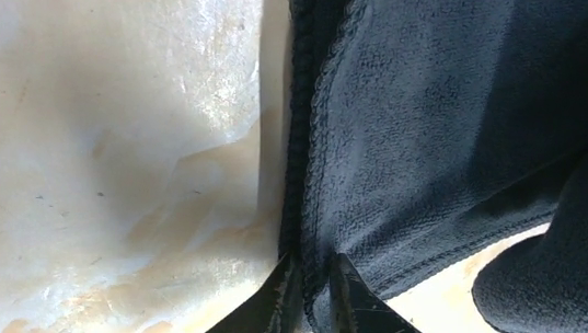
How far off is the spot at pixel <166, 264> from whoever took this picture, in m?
0.127

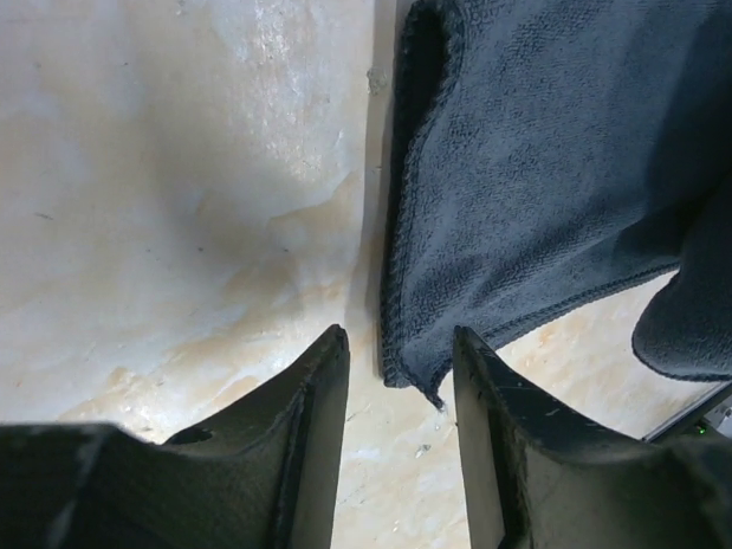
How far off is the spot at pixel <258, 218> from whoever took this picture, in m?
0.134

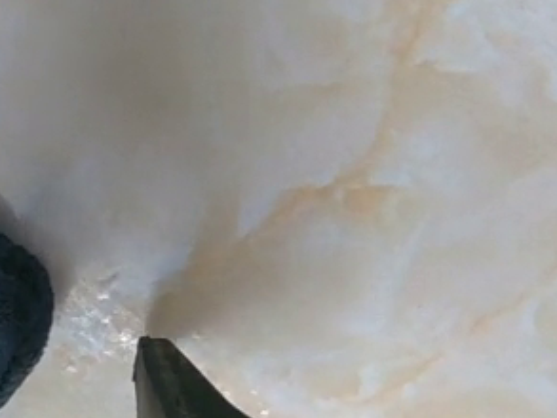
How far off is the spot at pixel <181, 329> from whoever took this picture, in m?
0.152

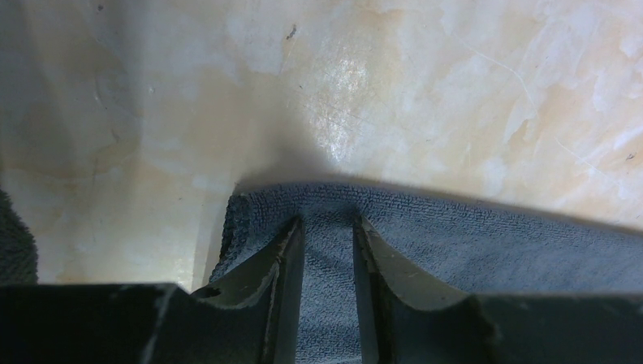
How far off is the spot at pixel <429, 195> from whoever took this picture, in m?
0.163

